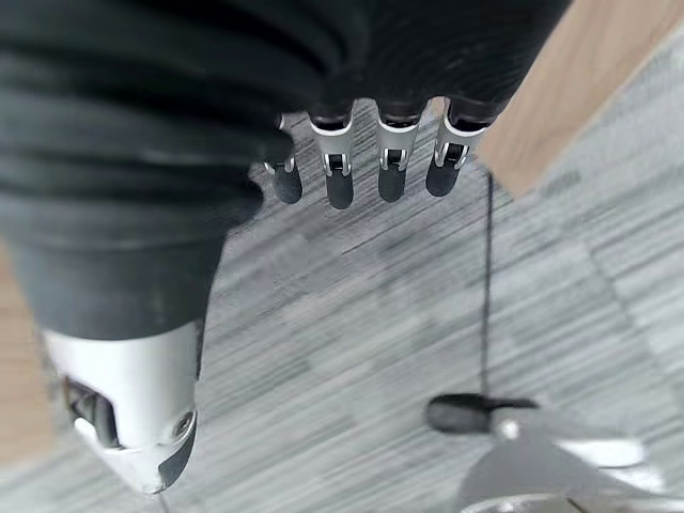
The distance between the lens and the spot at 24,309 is 26.9 inches.
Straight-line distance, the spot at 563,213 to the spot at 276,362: 21.4 inches.
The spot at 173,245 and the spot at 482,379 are 23.6 inches apart.
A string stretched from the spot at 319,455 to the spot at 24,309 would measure 25.8 inches.
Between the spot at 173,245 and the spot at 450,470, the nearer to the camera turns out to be the spot at 173,245.
